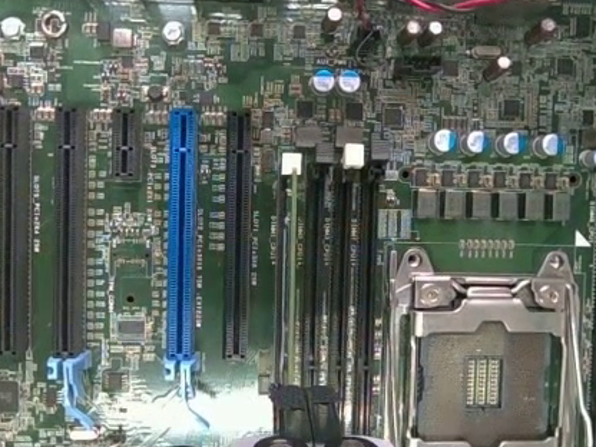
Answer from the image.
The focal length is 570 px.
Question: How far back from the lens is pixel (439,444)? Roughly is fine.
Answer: It's roughly 22 centimetres from the lens.

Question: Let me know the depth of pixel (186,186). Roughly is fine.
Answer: I'd estimate 20 centimetres.

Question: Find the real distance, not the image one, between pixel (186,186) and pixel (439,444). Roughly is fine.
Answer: Just about 14 centimetres.

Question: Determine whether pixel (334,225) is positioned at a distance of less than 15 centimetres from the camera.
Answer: no

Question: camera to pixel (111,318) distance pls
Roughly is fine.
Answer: The camera is 21 centimetres from pixel (111,318).

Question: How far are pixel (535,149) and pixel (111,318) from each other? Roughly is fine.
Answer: About 17 centimetres.

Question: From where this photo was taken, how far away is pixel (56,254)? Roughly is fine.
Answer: The depth is 20 centimetres.

